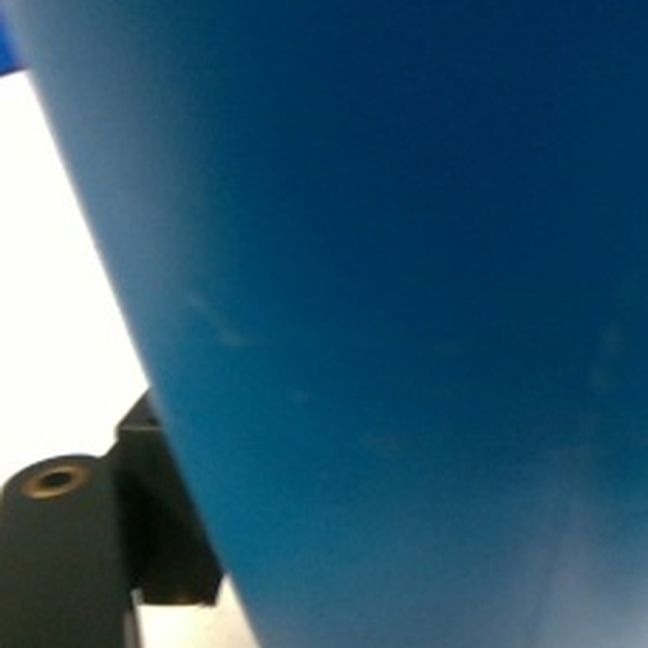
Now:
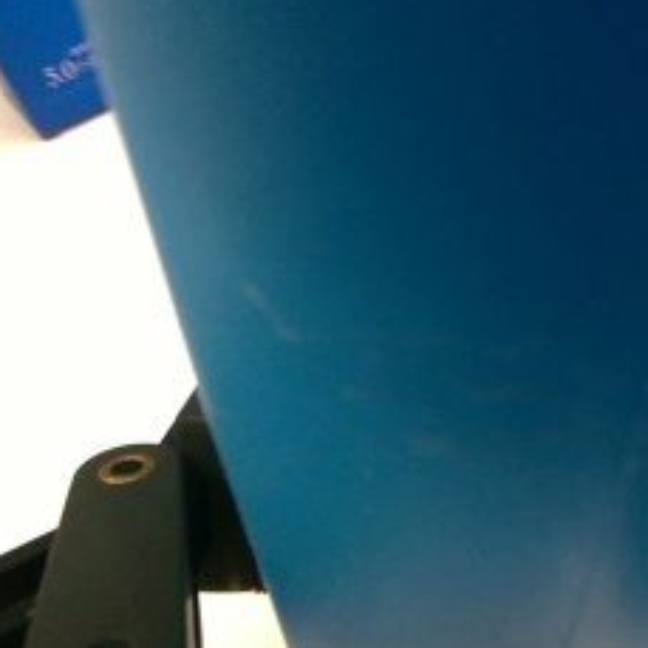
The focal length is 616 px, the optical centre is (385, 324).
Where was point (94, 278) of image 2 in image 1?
out of view
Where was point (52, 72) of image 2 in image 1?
out of view
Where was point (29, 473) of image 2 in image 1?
out of view
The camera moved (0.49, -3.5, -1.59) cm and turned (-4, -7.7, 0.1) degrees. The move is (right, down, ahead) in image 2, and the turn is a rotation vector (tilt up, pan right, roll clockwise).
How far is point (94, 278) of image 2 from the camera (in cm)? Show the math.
Same point in image 1: out of view, so can't triangulate
Depth ≈ 27.4 cm
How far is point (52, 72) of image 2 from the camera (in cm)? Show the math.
Same point in image 1: out of view, so can't triangulate
Depth ≈ 34.8 cm
